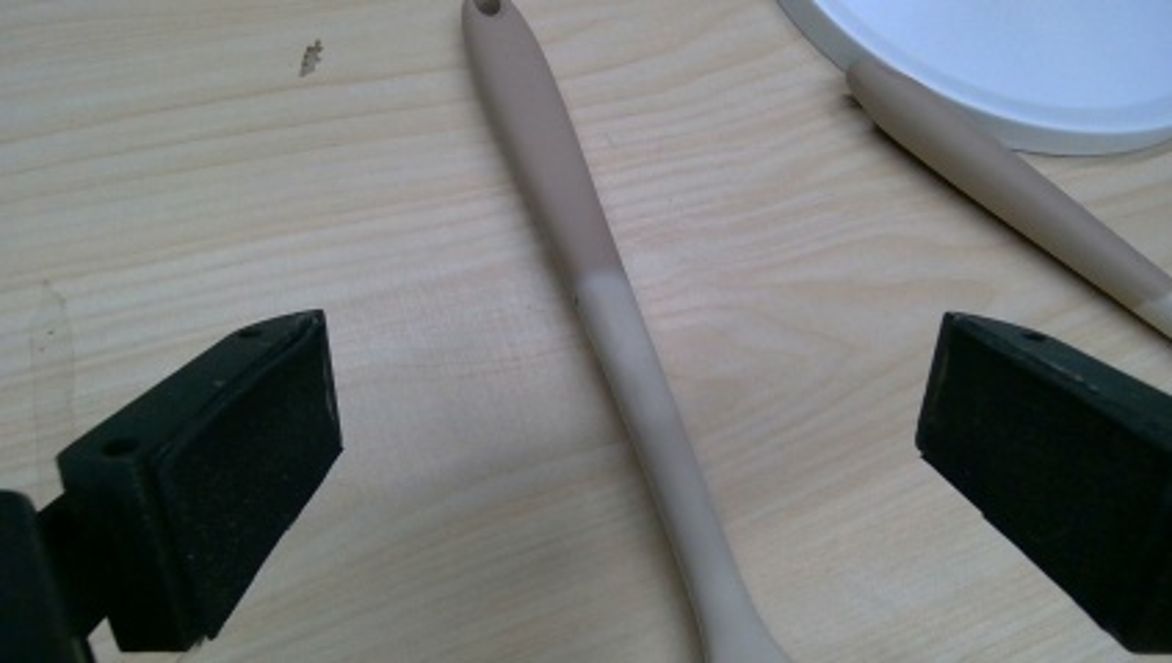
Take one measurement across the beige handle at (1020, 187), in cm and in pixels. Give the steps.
True size ≈ 1.8 cm
Opposite edges: (998, 216), (1035, 169)
Size in the image = √((1035 - 998)² + (216 - 169)²) = 60 px
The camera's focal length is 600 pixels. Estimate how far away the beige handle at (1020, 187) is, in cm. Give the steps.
Depth = focal length × true size / size in the image = 600 × 1.8 / 60 = 18.0 cm
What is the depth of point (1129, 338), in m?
0.192
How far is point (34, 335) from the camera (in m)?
0.158
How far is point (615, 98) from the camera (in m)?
0.206
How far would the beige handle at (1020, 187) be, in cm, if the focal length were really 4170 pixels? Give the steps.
Depth = focal length × true size / size in the image = 4170 × 1.8 / 60 = 125.1 cm
